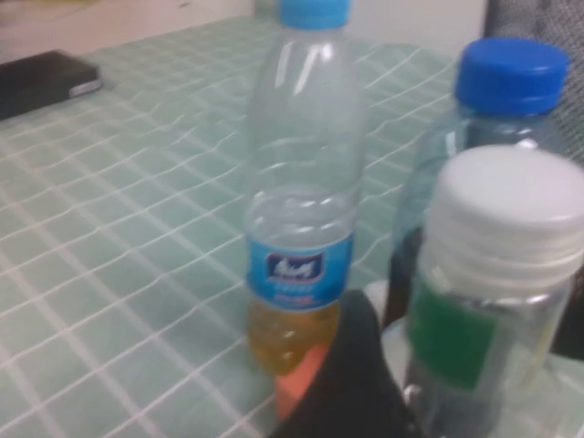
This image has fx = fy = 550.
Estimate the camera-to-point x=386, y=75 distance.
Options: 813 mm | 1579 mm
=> 813 mm
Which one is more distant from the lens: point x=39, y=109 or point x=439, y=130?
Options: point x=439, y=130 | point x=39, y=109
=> point x=39, y=109
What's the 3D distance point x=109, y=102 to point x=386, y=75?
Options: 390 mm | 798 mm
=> 390 mm
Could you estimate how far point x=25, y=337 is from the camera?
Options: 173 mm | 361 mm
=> 361 mm
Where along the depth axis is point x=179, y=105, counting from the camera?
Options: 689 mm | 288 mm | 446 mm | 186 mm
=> 689 mm
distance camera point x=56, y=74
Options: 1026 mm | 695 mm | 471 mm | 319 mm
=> 695 mm
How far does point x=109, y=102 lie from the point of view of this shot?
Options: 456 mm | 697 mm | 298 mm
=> 697 mm
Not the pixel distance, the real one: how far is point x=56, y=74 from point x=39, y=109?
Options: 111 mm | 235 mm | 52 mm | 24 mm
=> 52 mm
